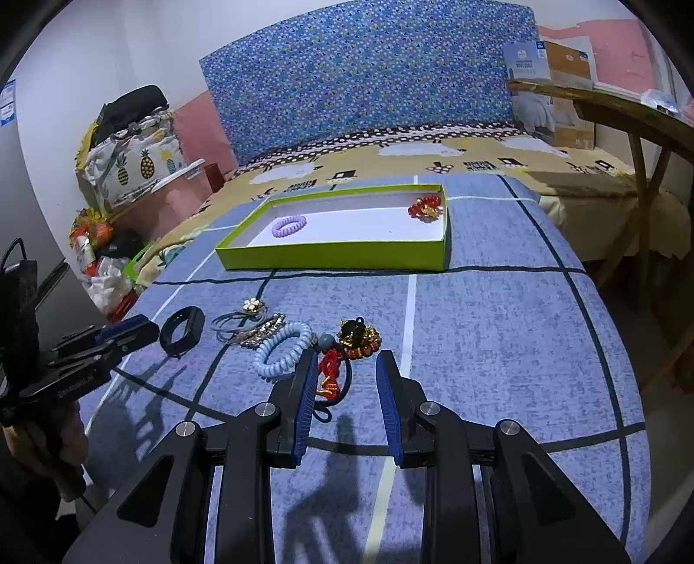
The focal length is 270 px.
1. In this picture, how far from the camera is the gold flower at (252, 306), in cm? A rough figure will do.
Roughly 24 centimeters.
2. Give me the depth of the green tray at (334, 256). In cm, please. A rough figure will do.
Roughly 26 centimeters.
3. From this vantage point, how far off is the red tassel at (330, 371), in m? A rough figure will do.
Roughly 0.18 meters.
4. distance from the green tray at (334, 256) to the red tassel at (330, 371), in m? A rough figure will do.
Roughly 0.12 meters.
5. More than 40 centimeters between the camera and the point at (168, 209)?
Yes.
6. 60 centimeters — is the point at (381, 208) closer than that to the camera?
Yes.
